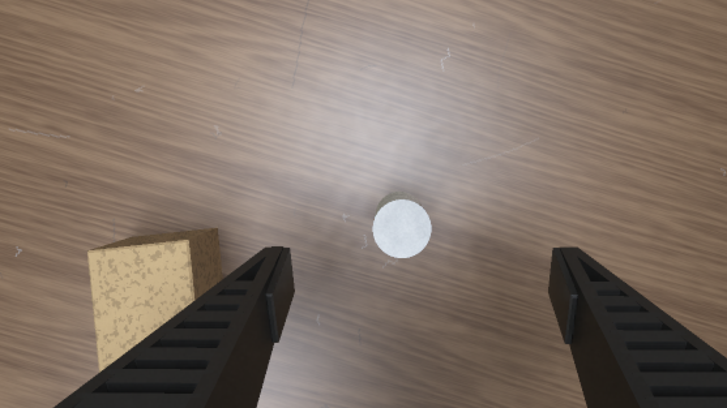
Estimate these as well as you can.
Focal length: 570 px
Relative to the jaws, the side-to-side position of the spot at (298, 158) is 5 cm left.
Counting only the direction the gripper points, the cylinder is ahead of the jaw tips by 4 cm.
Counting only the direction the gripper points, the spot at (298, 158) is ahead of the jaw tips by 9 cm.
